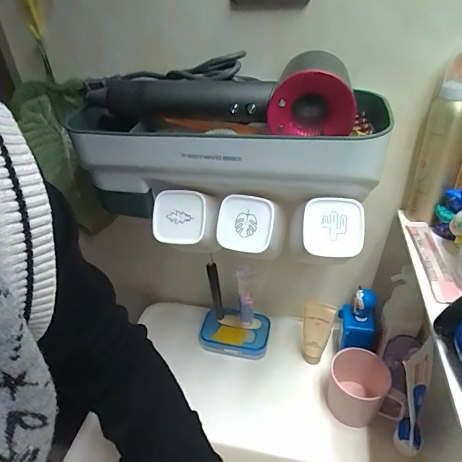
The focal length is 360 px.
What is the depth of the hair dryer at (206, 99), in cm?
39.1
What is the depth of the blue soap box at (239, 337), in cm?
61.7
